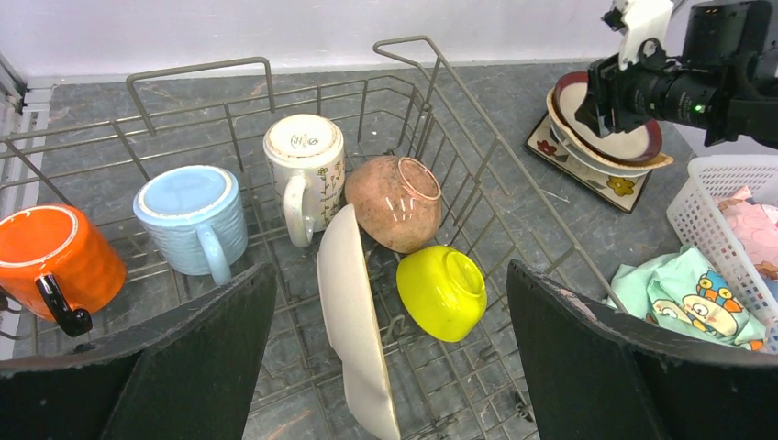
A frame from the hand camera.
In image pixel coordinates, with x growing rightward, does the orange mug at <63, 270> have a larger x value than the white patterned mug at <304, 137>?
No
Pushed sideways the short way to the frame's border, which border does the light-blue mug at <187, 206> hit, left or right?
Left
Would shoving the light-blue mug at <187, 206> rightward bring it closer to the middle of the picture?
Yes
In a horizontally flipped copy of this photo, which side of the white patterned mug at <304, 137> would the orange mug at <63, 270> be on: left or right?
Right
